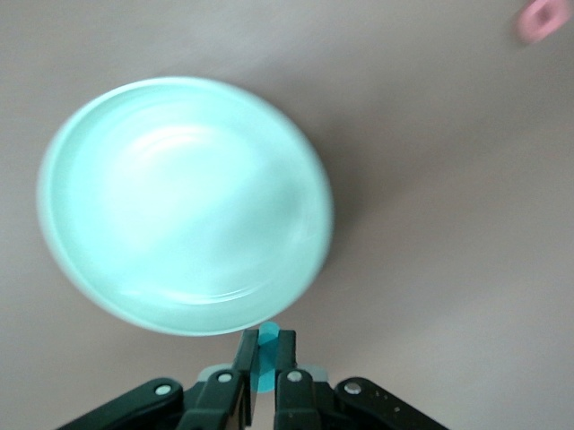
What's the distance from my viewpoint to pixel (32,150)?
About 24.4cm

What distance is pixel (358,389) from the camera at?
About 10.7cm

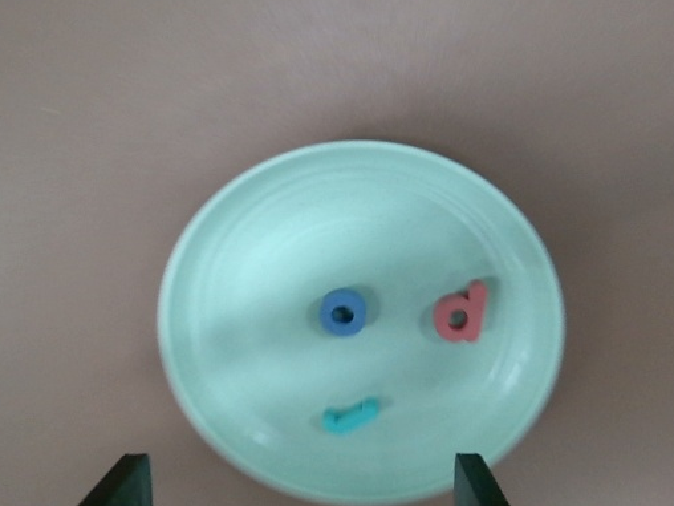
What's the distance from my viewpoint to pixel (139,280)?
About 27.3cm

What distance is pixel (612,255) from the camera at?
About 25.7cm

